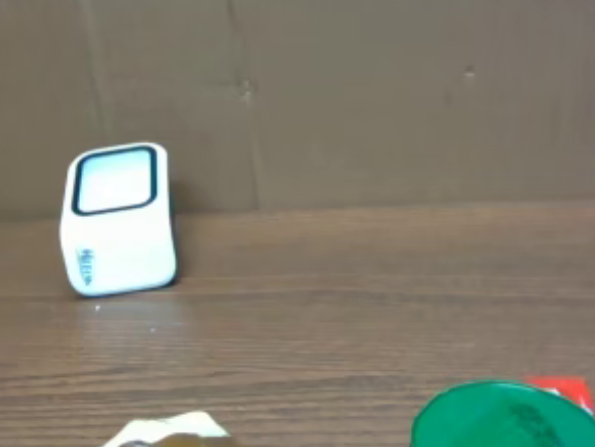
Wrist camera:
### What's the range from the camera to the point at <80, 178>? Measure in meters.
0.549 meters.

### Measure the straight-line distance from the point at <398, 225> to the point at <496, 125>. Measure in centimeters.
11.6 centimeters.

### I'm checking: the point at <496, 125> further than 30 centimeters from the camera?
Yes.

